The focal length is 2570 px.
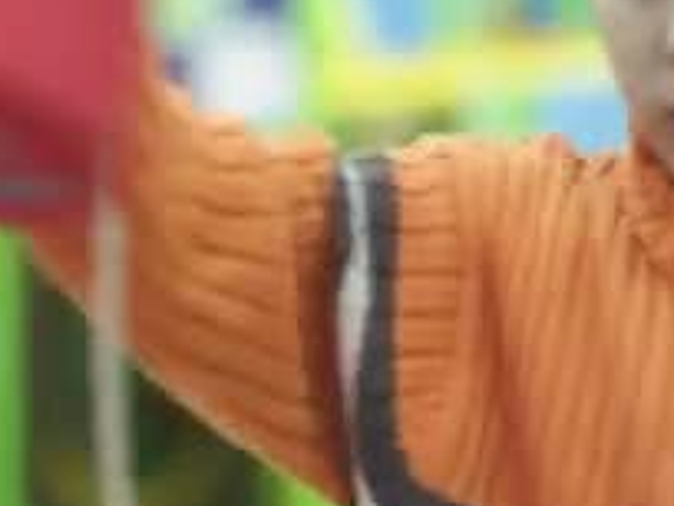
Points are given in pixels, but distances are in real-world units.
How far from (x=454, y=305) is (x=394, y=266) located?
0.07 ft

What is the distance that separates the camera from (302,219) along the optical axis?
0.74 m

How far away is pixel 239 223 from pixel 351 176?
0.17 feet

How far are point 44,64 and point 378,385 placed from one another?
331 mm

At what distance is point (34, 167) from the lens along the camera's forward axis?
45 centimetres

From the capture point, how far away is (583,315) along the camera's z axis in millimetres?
743

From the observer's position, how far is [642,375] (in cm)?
72

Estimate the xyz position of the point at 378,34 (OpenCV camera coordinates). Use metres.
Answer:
(0.05, -0.27, 3.23)

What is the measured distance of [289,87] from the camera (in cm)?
303

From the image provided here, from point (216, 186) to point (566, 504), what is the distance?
132mm

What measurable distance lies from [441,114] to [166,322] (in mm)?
2216

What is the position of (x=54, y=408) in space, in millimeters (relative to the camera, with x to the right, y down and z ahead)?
(-368, 203, 3347)

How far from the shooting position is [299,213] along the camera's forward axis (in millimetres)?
734

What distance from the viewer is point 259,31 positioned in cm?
307

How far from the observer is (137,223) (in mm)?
675

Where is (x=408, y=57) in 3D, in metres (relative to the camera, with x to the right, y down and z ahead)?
(0.09, -0.23, 3.09)

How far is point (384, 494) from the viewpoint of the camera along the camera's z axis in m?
0.74

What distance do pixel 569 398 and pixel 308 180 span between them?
10 centimetres
